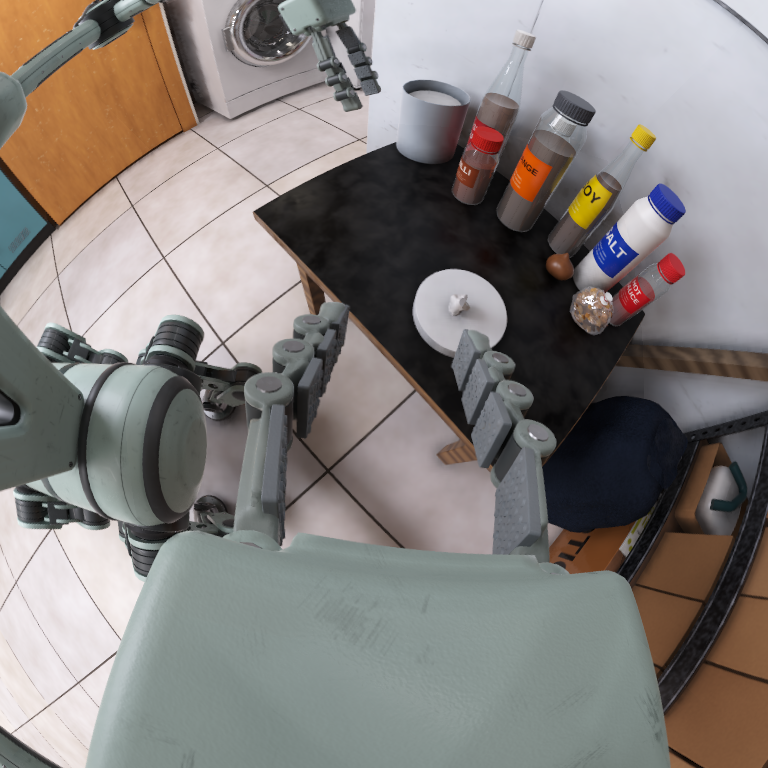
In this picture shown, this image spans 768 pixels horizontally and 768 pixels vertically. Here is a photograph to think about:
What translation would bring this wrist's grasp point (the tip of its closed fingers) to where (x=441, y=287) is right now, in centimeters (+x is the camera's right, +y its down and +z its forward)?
(7.0, -11.8, 28.7)

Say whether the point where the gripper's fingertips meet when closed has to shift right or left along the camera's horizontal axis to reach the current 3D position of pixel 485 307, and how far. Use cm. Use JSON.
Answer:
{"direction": "right", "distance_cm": 13.1}

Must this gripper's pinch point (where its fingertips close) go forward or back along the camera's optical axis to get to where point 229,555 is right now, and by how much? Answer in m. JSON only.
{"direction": "back", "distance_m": 0.111}

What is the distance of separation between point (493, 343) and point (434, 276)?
0.405 feet

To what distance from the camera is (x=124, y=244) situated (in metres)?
0.89

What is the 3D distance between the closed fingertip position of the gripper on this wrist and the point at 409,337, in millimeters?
289

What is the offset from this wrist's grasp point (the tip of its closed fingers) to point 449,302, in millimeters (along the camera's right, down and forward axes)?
(80, -96, 281)

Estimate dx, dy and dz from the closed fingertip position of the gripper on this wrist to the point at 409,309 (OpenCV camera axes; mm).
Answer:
(26, -88, 296)

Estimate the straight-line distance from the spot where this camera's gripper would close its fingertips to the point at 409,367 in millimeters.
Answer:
274

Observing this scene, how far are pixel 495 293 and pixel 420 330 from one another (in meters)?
0.13

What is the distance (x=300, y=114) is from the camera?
3.734 ft

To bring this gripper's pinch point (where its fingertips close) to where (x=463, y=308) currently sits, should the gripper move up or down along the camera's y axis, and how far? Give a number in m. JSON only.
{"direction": "up", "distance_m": 0.074}

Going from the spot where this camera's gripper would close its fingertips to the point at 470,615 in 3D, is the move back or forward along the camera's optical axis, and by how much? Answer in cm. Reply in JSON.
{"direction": "back", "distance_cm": 11.3}

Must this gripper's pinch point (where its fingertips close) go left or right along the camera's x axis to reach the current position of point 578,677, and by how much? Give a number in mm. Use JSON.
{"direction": "right", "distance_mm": 18}

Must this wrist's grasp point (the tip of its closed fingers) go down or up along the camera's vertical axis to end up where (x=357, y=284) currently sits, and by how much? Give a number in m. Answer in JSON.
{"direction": "up", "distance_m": 0.126}

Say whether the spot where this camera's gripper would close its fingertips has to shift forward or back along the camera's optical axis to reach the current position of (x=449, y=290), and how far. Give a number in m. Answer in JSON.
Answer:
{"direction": "forward", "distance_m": 0.287}

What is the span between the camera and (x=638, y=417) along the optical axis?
17.41 inches

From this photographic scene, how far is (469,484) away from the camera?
2.496 feet

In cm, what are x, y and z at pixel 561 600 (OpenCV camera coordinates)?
(2.7, 3.3, 3.8)

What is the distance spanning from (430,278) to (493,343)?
0.12 metres
